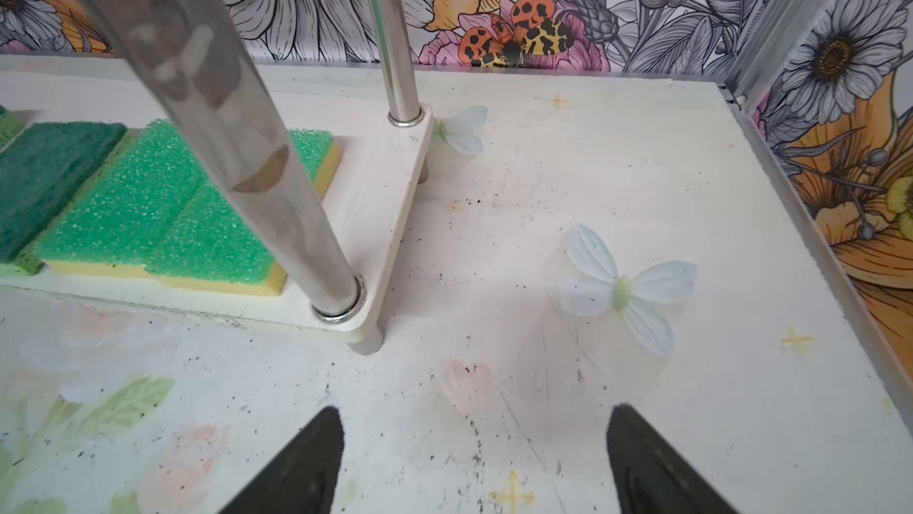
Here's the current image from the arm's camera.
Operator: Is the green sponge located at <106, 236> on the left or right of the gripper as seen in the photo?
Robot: Left.
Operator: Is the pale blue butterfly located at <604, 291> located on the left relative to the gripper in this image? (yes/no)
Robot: No.
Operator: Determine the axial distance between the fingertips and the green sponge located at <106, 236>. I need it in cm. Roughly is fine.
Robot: 12 cm.
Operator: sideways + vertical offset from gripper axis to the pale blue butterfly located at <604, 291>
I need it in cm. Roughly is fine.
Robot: Right by 11 cm and down by 8 cm.
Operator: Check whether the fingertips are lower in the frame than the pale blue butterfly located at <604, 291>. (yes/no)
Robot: Yes.
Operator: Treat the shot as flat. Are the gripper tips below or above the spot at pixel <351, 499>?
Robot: Above.
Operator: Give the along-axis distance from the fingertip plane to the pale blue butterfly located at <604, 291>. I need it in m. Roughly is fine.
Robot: 0.16 m.
